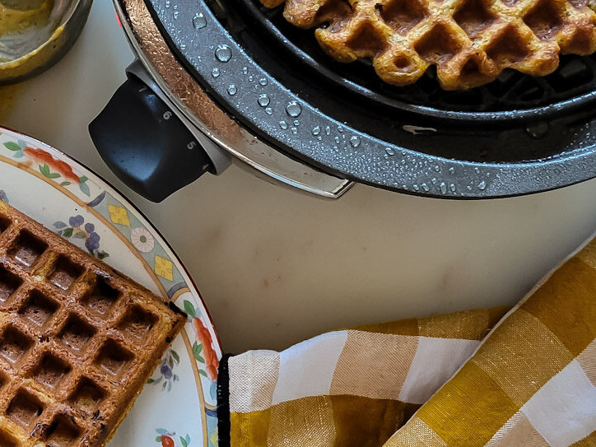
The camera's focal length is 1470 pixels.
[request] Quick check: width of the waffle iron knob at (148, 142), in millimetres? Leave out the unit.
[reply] 40
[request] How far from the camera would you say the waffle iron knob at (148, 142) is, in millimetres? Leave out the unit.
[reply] 513
